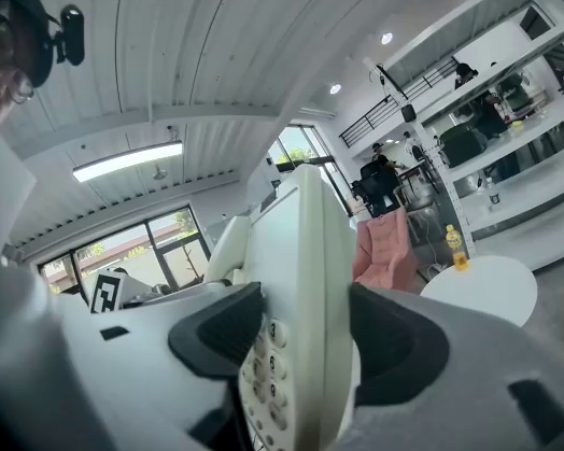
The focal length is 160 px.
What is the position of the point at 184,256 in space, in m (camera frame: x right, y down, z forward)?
(-1.977, 0.659, 3.125)

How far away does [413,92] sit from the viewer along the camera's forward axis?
369.2 cm

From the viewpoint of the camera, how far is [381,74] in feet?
2.20

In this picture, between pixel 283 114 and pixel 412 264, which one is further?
pixel 283 114

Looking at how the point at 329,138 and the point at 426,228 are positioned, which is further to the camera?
the point at 329,138

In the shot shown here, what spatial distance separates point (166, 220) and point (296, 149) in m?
4.77

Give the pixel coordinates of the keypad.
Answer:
(268, 383)

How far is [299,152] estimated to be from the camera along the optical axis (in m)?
5.68

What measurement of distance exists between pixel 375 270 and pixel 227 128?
2679mm

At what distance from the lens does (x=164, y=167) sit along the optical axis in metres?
2.23

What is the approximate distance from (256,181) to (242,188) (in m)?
0.45

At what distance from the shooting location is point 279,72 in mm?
1477

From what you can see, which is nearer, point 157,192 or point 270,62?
point 270,62

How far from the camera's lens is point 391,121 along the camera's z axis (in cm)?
494.6

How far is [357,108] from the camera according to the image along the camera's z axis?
5651mm

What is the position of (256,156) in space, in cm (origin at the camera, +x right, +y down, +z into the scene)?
(-50.4, -130.2, 293.6)

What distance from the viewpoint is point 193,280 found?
10.164ft

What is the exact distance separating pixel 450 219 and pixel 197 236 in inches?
171.74
